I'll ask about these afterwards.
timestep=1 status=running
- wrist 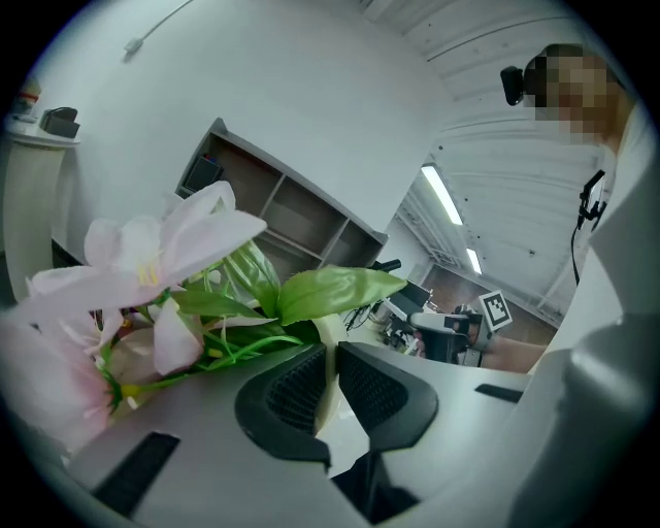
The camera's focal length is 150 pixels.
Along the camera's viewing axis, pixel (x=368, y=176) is 0.769 m out.
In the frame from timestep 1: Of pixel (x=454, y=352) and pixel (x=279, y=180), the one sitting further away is pixel (x=279, y=180).
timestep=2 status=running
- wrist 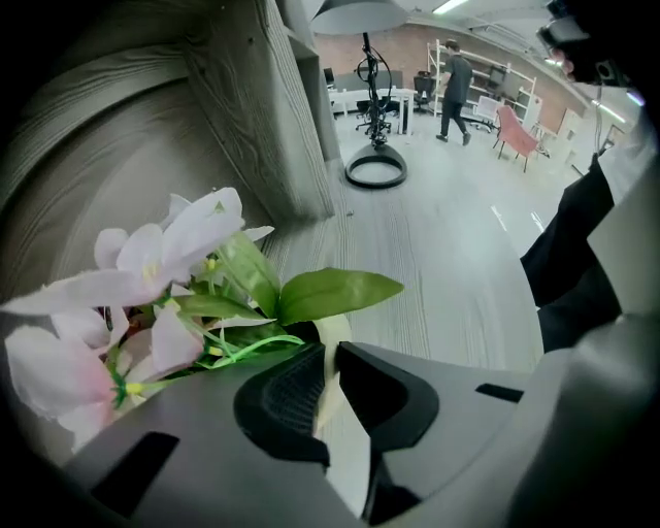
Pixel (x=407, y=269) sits 0.200 m from the camera.
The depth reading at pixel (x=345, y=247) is 0.237 m.
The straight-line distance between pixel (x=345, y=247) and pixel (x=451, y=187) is 0.280 m.
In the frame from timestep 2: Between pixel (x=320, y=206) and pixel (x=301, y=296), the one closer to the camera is pixel (x=301, y=296).
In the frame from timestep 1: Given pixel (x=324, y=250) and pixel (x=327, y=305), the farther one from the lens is pixel (x=324, y=250).
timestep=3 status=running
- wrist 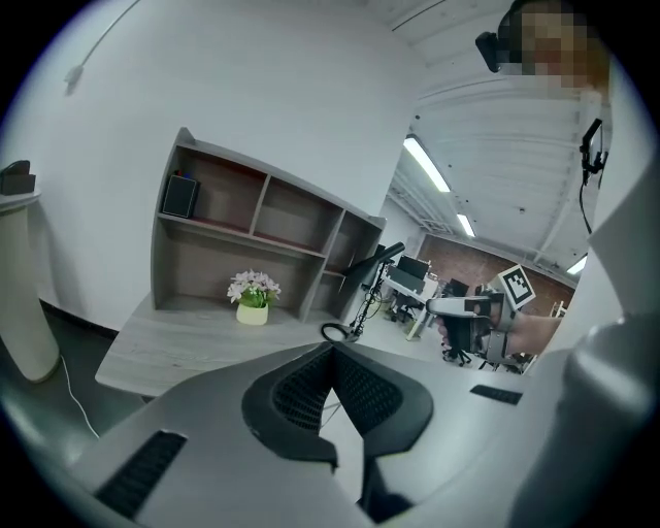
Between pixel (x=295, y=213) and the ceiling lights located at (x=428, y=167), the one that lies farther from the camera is the ceiling lights located at (x=428, y=167).
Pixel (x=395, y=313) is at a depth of 3.004 m.
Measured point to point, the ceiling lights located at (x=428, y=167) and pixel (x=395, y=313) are 2.650 m apart.
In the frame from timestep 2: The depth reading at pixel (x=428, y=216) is 0.237 m.
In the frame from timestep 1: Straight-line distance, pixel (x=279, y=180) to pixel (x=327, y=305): 0.548 m.
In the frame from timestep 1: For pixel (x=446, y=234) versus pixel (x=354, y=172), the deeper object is pixel (x=446, y=234).
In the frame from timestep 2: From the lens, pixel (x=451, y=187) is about 0.266 m away.
